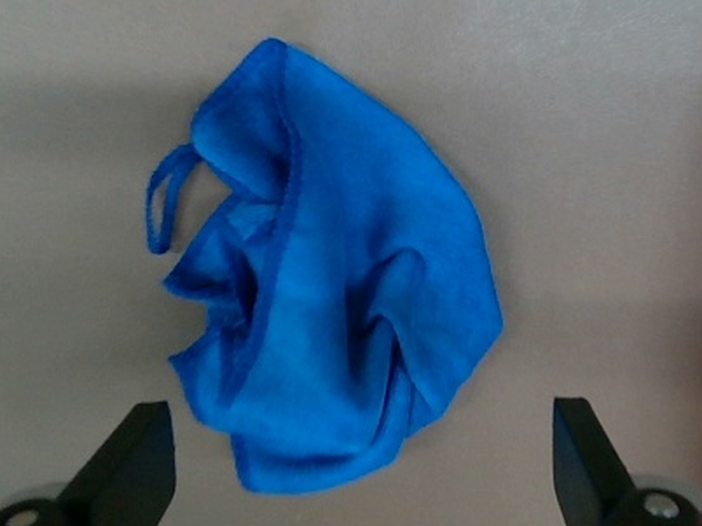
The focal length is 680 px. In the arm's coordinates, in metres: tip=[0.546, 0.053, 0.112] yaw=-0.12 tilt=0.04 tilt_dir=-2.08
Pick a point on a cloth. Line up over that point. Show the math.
Cloth: pixel (339, 271)
Where the gripper would land: (379, 292)
Error right in the picture ≈ -0.014 m
Error up in the picture ≈ 0.009 m
Picture right, in the arm's axes = (cos(yaw), sin(yaw)) = (cos(-0.12), sin(-0.12)) = (0.993, -0.120)
Picture up, in the arm's axes = (-sin(yaw), cos(yaw)) = (0.120, 0.993)
Move = error right * picture right + error up * picture up = -0.014 * (0.993, -0.120) + 0.009 * (0.120, 0.993) = (-0.013, 0.011) m
Goal = tip + move = (0.546, 0.053) + (-0.013, 0.011) = (0.533, 0.064) m
Length of the move = sqrt((-0.013)^2 + 0.011^2) = 0.017 m
Lined up already (within 0.02 m)? 0.017 < 0.02, so yes
